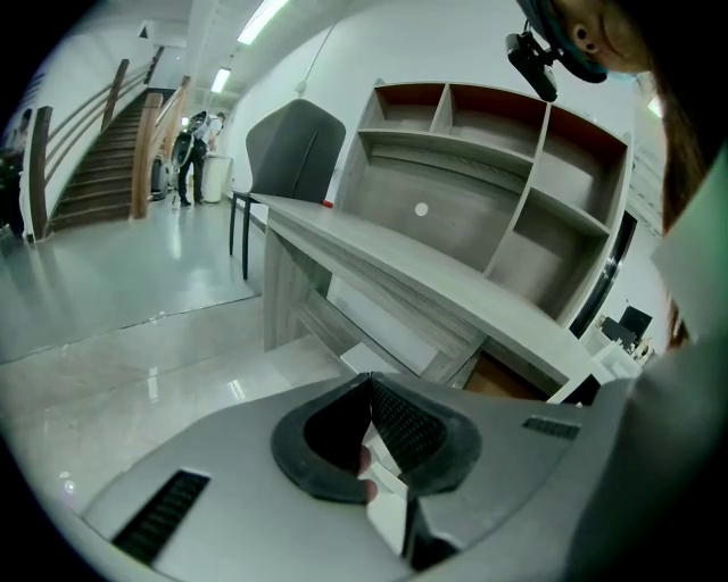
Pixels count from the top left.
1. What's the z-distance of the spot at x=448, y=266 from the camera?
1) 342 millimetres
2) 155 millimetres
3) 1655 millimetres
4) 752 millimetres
1
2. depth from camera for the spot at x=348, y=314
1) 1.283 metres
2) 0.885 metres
2
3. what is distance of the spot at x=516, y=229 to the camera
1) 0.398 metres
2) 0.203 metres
1
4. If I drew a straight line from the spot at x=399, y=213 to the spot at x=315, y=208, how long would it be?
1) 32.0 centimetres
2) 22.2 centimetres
1
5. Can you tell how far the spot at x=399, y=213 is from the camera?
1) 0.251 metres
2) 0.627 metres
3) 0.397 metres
2
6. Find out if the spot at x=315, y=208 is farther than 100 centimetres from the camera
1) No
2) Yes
1
